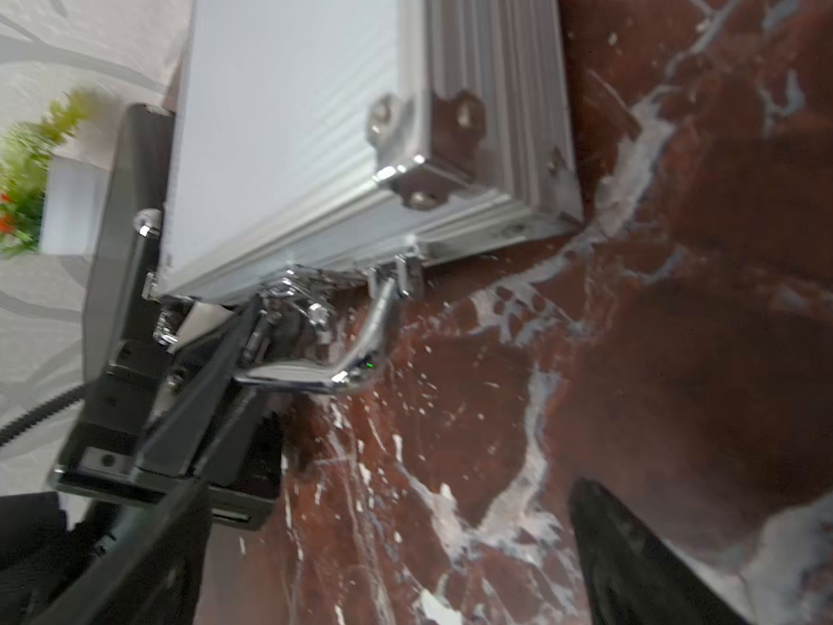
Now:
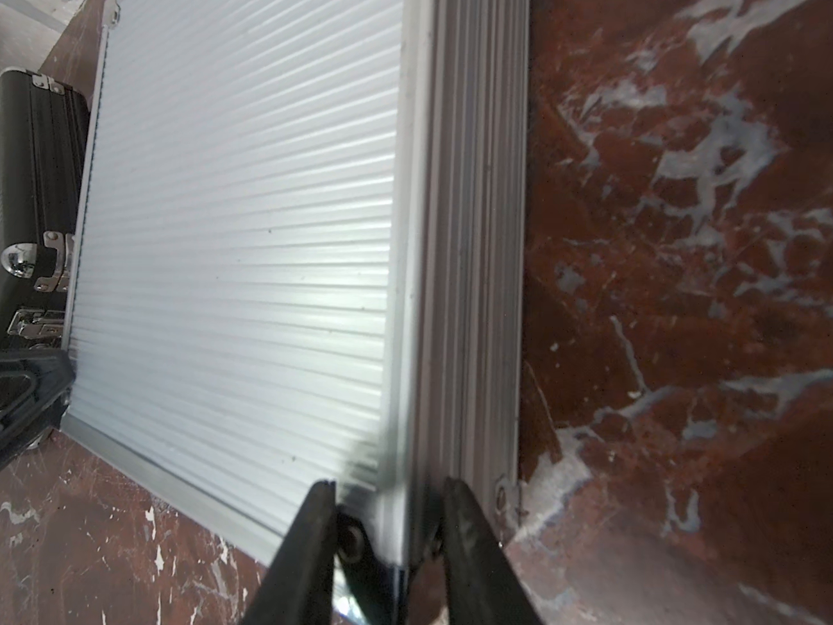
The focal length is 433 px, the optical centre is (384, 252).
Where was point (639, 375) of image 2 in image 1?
[703, 4]
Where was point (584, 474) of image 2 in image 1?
[668, 130]
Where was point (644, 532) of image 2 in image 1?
[745, 144]
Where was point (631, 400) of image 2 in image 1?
[700, 32]
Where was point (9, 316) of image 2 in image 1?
[142, 281]
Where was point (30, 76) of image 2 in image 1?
[145, 106]
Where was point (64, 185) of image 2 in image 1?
hidden
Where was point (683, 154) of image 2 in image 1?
out of view
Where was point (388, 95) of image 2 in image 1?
out of view
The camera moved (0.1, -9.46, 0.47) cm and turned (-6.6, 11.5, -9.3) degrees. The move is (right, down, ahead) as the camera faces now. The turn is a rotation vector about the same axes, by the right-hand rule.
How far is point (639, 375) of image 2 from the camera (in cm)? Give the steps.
In image 1: (703, 4)
Lens distortion: small, but non-square pixels can throw off triangulation
Depth ≈ 12.0 cm
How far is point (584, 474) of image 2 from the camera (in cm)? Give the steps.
In image 1: (668, 130)
Lens distortion: small, but non-square pixels can throw off triangulation
Depth ≈ 12.5 cm
